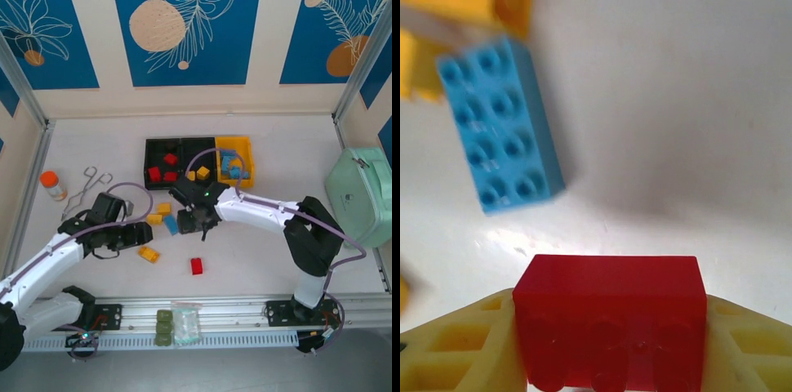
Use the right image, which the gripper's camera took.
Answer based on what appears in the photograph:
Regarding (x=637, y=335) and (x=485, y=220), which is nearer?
(x=637, y=335)

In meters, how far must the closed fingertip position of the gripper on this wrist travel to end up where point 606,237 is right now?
0.056

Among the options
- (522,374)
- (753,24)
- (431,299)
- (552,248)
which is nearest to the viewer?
(522,374)

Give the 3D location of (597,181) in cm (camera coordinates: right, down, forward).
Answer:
(0.1, -0.6, 14.3)

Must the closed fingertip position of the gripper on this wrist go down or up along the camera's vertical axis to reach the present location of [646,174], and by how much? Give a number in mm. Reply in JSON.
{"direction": "up", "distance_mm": 43}

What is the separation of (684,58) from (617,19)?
0.102 ft

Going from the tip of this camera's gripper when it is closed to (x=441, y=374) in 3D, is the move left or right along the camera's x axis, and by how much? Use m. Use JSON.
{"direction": "left", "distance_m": 0.034}

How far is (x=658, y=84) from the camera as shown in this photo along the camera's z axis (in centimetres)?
12.9

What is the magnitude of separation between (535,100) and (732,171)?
0.282 ft

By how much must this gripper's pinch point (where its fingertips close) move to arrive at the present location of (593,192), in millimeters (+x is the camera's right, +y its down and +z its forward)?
(-6, -35, 50)

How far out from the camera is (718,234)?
0.450ft

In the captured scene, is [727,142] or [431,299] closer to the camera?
[727,142]

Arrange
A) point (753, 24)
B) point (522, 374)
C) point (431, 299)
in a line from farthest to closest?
point (431, 299)
point (753, 24)
point (522, 374)

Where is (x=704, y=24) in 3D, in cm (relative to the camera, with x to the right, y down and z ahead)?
(4.2, -6.6, 12.1)

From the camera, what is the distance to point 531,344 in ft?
0.232

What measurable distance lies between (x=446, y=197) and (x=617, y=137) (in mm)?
89

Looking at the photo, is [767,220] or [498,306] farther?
[767,220]

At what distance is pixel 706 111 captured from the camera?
0.127 m

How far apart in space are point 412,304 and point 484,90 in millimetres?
128

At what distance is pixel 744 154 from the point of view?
128mm

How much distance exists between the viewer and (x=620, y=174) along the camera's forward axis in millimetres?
140

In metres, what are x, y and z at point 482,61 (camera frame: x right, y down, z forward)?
(-0.042, -0.050, 0.121)

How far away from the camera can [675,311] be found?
75 mm

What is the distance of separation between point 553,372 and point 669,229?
79 mm

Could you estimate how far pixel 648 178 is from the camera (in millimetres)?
138

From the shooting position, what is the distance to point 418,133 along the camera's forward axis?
15.5cm
